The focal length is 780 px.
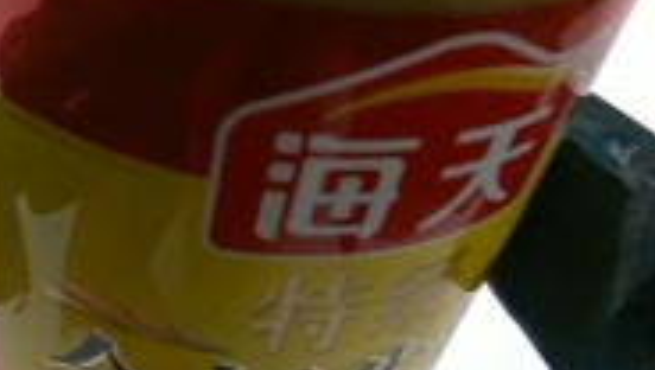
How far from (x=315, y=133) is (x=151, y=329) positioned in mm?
26

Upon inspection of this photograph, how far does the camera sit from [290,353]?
0.074m

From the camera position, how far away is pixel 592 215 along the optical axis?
0.089 metres

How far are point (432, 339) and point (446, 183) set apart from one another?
0.087 feet

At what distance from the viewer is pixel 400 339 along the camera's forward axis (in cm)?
8.0

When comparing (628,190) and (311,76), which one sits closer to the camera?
(311,76)

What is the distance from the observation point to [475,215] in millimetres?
71

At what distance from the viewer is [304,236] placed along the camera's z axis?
0.207 ft

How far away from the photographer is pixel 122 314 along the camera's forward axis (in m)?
0.068

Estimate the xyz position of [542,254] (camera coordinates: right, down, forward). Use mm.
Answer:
(24, 8, 97)

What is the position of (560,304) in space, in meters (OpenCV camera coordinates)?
(0.025, 0.013, 0.094)

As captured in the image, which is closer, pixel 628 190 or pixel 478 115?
pixel 478 115

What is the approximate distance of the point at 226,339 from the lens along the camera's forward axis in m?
0.070

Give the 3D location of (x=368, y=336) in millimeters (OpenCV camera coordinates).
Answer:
(3, 14, 76)

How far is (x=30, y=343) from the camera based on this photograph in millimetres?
75

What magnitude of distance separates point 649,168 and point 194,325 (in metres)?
0.050

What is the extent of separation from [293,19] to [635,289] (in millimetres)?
55

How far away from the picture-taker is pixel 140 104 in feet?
0.175

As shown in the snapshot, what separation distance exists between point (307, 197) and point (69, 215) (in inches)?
0.77

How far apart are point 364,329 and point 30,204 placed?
0.033 meters
